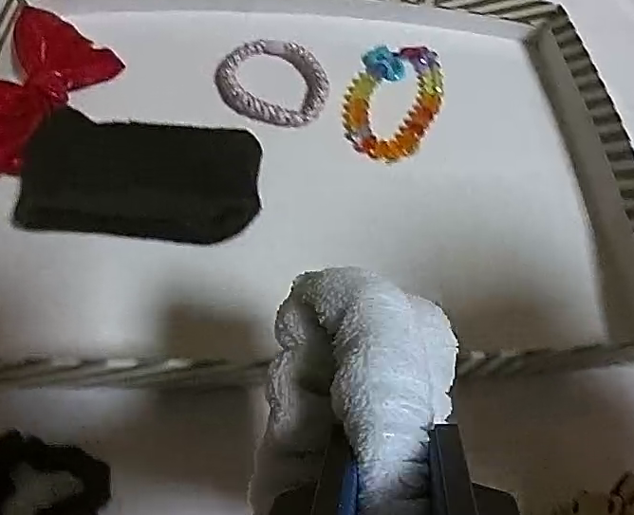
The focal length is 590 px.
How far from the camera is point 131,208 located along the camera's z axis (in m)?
0.226

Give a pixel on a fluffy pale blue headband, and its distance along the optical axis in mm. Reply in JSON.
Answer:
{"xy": [369, 358], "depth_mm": 116}

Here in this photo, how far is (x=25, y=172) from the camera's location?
227 mm

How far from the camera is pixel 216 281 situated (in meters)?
0.243

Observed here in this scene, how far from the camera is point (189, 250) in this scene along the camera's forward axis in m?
0.248

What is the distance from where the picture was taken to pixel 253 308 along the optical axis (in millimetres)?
240

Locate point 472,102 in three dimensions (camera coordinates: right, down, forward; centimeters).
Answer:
(8.5, -8.8, 31.3)

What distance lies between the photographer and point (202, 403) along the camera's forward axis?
0.219 metres

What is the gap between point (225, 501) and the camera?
7.95 inches

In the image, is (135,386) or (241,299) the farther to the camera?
(241,299)

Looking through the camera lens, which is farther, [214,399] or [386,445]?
[214,399]

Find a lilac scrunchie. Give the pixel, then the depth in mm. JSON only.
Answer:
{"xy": [272, 95], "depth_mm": 296}

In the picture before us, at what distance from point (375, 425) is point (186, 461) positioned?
12.4cm

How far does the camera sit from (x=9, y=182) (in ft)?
0.830

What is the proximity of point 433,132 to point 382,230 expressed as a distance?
2.74 inches

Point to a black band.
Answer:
[139, 184]

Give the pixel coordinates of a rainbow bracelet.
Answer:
(397, 115)

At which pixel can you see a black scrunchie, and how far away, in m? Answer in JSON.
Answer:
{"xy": [36, 509], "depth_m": 0.187}

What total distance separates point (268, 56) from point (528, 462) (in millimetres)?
244

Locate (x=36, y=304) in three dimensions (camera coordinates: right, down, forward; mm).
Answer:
(-120, 18, 228)

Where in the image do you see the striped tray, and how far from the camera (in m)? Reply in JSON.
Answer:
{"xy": [625, 187], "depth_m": 0.267}

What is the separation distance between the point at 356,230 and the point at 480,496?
0.590 ft

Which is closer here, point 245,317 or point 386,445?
point 386,445
